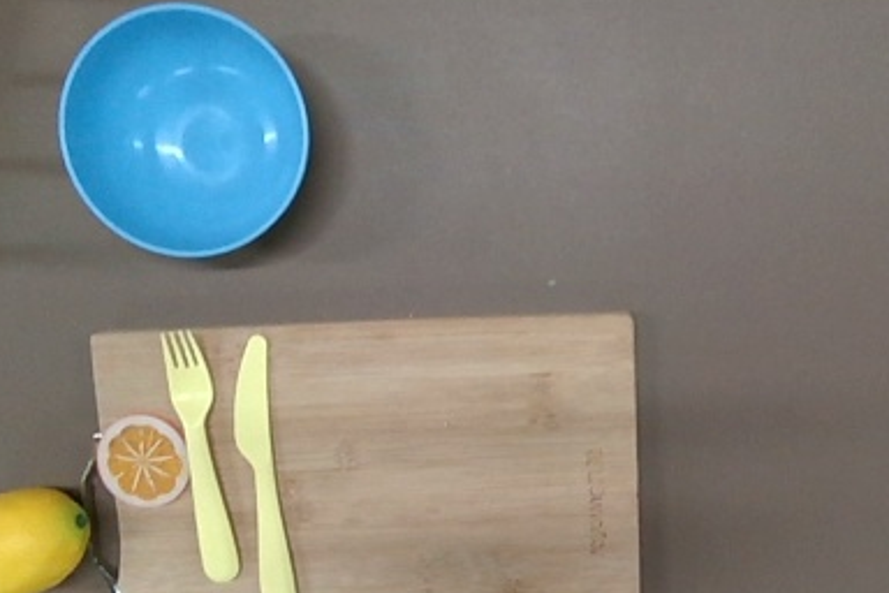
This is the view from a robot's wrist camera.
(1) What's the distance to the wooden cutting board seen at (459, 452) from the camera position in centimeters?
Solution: 55.7 centimeters
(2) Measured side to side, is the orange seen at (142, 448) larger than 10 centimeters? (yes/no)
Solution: no
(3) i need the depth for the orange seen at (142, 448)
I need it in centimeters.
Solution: 54.8 centimeters
